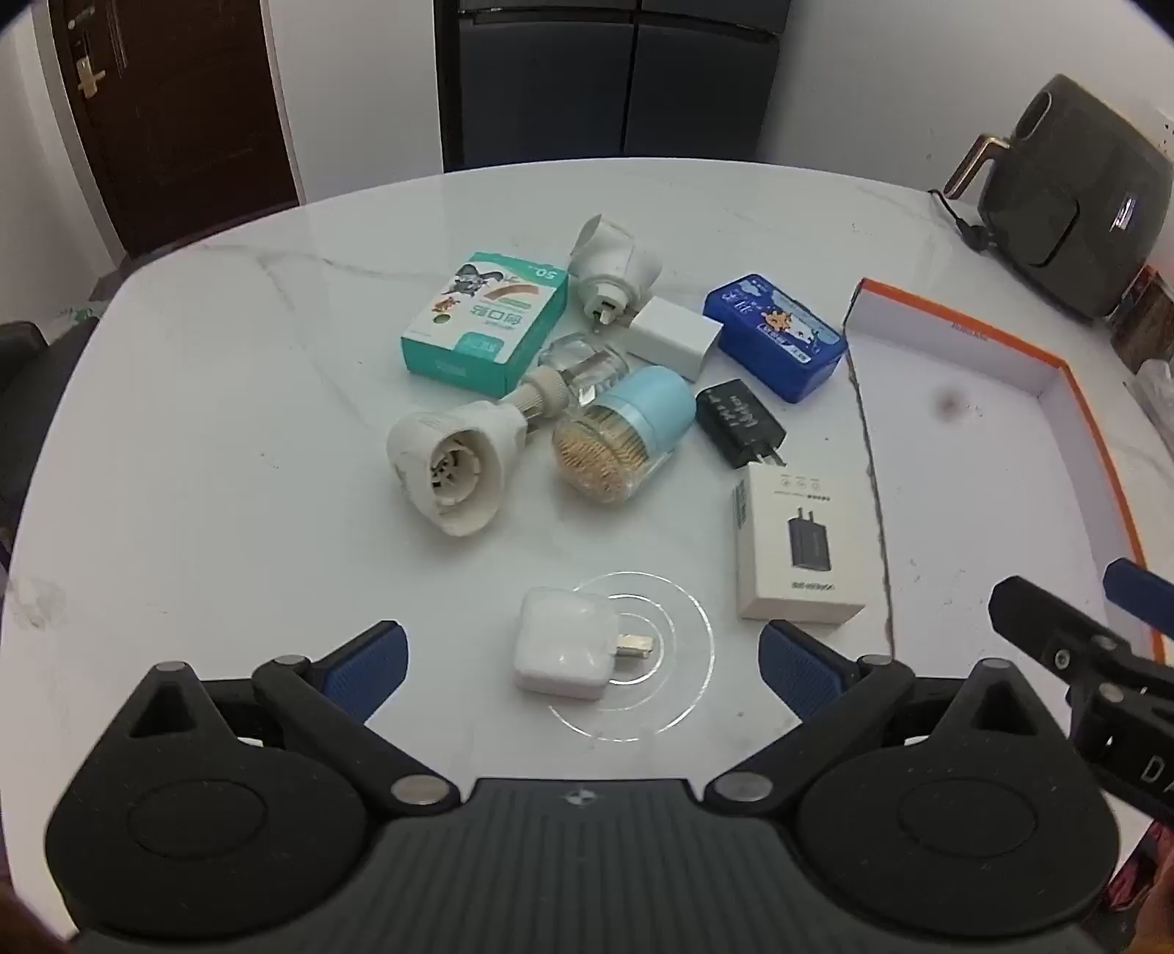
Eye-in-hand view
Input: quick one: does the teal carton @ column 475, row 339 move right or left to get to the light blue cap @ column 654, row 398?
Output: Right
Input: With the gripper camera view in mind, would the light blue cap @ column 654, row 398 be wider than 10 centimetres? Write 1 for yes and 0 for no.
Output: 0
